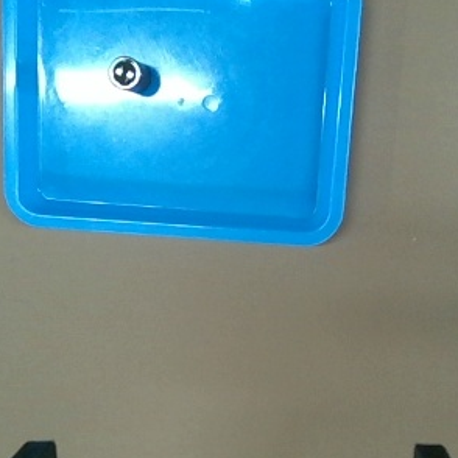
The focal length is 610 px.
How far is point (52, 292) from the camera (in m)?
0.63
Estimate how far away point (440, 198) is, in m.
0.61
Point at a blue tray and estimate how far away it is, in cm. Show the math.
Location: (228, 148)
Edge pixels: (4, 80), (350, 105)
Apparent size = sqrt((350 - 4)^2 + (105 - 80)^2) = 347 px
Physical size ≈ 33.1 cm
Depth = focal length * physical size / apparent size = 610 * 33.1 / 347 = 58.2 cm
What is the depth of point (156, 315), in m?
0.63
